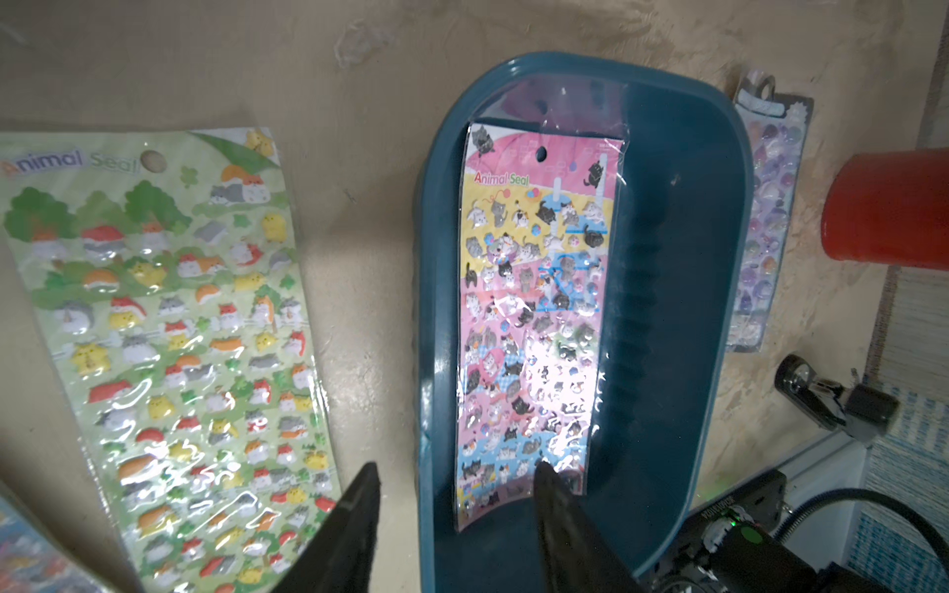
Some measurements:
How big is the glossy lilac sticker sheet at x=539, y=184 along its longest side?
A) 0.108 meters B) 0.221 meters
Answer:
B) 0.221 meters
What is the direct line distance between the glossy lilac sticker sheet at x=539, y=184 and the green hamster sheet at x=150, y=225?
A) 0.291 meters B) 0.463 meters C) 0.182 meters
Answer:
C) 0.182 meters
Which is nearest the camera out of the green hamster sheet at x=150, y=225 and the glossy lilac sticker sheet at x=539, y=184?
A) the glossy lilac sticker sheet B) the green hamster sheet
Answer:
B) the green hamster sheet
